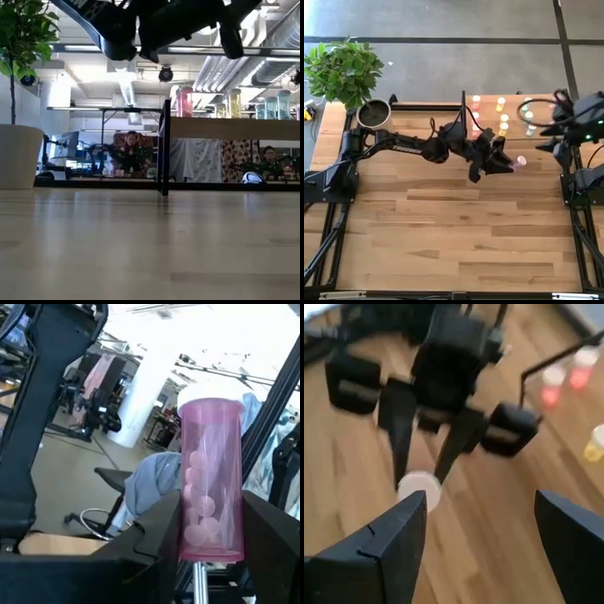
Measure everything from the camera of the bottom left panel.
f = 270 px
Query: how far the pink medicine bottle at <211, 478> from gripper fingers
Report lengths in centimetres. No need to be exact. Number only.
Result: 2
